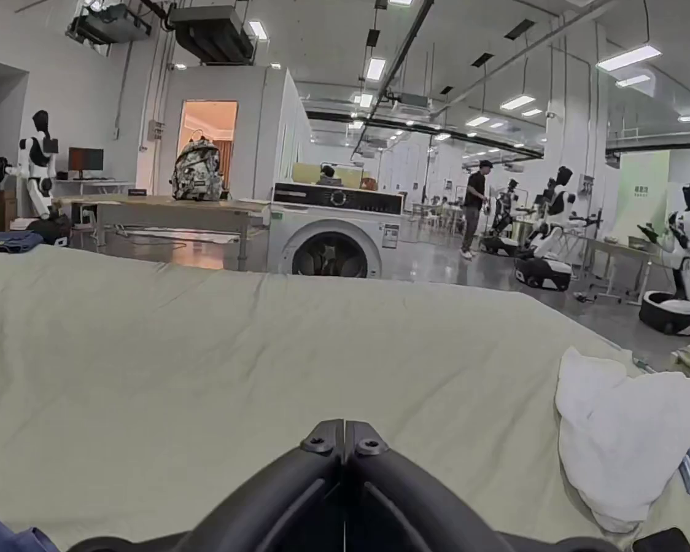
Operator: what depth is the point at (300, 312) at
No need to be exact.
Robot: 2 feet
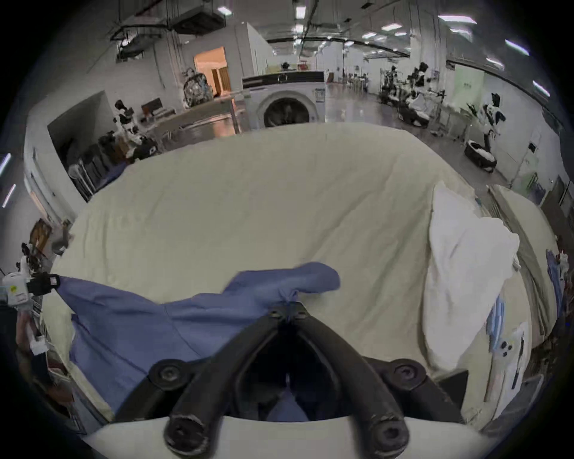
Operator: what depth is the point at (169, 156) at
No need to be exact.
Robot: 2 feet
